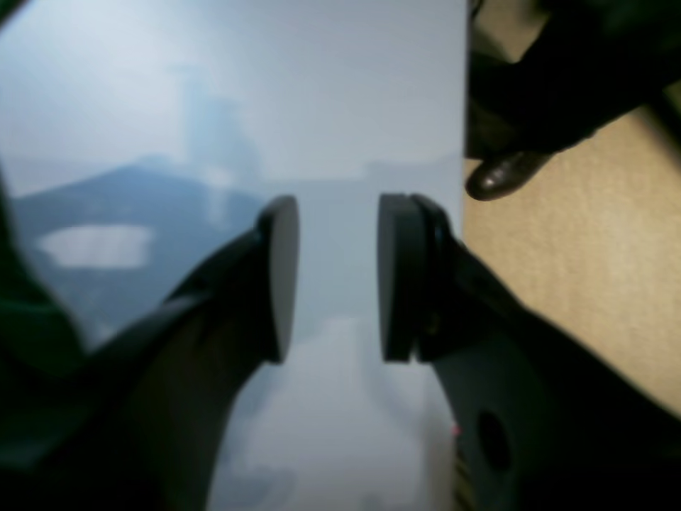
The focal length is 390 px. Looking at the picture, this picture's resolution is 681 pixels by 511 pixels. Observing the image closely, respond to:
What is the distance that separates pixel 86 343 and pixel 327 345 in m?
0.109

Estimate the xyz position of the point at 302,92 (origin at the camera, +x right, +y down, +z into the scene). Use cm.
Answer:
(-1.9, -8.3, 19.8)

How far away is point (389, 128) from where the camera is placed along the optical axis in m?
0.198

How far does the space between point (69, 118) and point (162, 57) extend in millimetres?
54

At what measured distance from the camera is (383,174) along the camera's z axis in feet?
0.635

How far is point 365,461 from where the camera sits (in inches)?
6.64

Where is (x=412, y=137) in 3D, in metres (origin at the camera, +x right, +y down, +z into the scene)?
(0.037, -0.061, 0.197)

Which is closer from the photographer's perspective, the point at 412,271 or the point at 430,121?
the point at 412,271

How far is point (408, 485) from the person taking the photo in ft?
0.551

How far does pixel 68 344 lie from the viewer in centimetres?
17.3

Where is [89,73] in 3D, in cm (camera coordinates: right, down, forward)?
(-12.6, -9.1, 19.6)

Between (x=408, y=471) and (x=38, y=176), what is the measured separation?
22.1 centimetres

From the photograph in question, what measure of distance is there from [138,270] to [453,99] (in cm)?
17.9

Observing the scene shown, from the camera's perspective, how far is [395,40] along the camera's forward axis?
0.670ft

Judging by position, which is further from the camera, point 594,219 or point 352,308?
point 594,219

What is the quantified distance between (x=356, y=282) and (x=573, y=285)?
0.895m

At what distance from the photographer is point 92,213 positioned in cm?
18.6

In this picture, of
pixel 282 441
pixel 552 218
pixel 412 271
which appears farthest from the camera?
pixel 552 218

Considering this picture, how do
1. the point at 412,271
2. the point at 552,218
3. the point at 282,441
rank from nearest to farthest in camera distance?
the point at 412,271, the point at 282,441, the point at 552,218

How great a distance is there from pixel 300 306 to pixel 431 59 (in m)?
0.146

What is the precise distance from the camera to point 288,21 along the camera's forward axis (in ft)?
0.666

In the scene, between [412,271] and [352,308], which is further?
[352,308]

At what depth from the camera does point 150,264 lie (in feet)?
0.603
